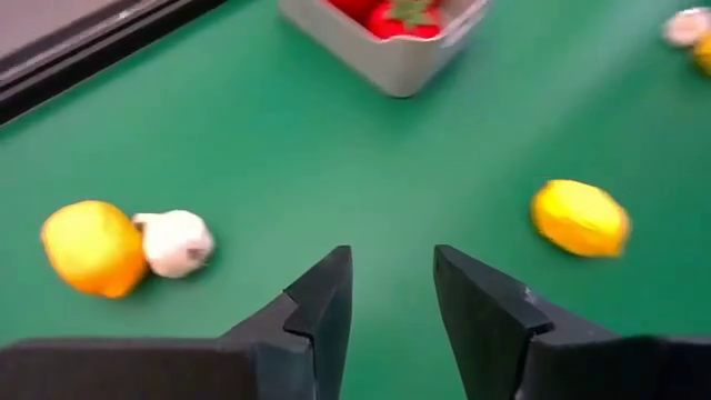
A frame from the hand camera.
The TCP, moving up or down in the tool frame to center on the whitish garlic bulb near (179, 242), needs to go 53 millimeters down.
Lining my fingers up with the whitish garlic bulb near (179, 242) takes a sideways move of 133 millimeters to the left.
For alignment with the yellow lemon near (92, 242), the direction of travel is left.
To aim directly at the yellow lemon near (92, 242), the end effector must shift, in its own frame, down.
